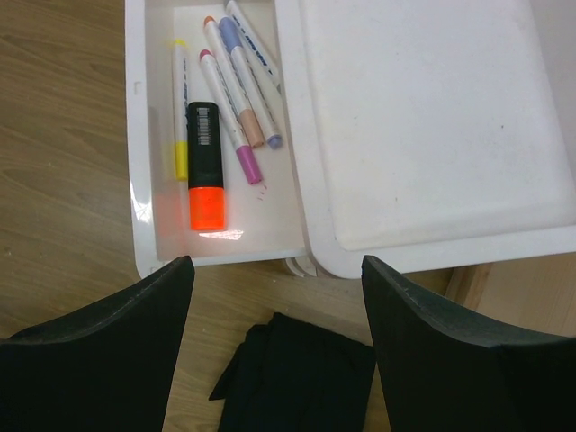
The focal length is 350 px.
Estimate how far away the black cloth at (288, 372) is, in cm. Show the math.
Real size ≈ 16.7 cm
Edges: (223, 372), (373, 372)
Size in pixels = 373 - 223 = 150 px
Distance = focal length × real size / size in pixels = 350 × 16.7 / 150 = 39.0 cm
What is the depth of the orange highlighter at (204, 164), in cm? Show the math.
Real size ≈ 10.6 cm
Edges: (201, 101), (208, 230)
Size in pixels = √((208 - 201)² + (230 - 101)²) = 129 px
Distance = focal length × real size / size in pixels = 350 × 10.6 / 129 = 28.8 cm
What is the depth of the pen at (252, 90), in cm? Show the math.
Real size ≈ 12.3 cm
Edges: (223, 18), (276, 148)
Size in pixels = √((276 - 223)² + (148 - 18)²) = 140 px
Distance = focal length × real size / size in pixels = 350 × 12.3 / 140 = 30.8 cm
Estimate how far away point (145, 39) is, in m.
0.239
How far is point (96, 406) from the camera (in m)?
0.076
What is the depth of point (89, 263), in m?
0.427
